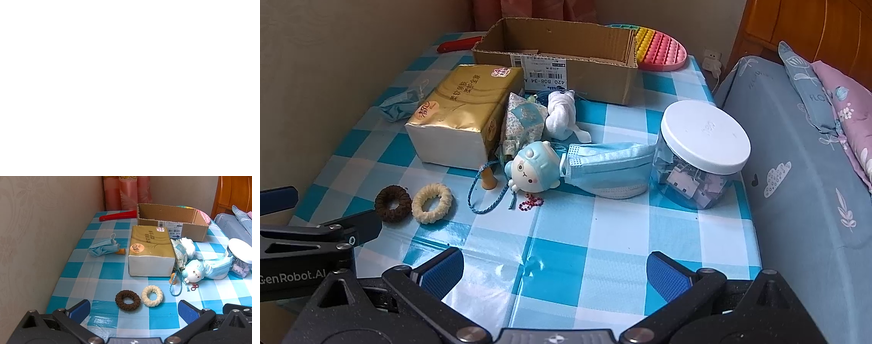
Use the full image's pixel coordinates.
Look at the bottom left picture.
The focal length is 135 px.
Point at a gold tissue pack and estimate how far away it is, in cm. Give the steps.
Location: (151, 251)
Edges: (128, 251), (174, 251)
Size in the image = 174 − 128 = 46 px
True size ≈ 9.7 cm
Distance from the camera = focal length × true size / size in the image = 135 × 9.7 / 46 = 28.5 cm
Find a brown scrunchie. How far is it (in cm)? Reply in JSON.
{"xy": [128, 300], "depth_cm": 26.2}
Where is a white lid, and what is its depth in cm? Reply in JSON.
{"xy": [241, 256], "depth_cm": 25.7}
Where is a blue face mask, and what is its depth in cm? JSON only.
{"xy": [218, 267], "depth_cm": 25.9}
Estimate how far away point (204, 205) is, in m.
1.129
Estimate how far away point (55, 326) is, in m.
0.078
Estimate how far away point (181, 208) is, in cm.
45.2
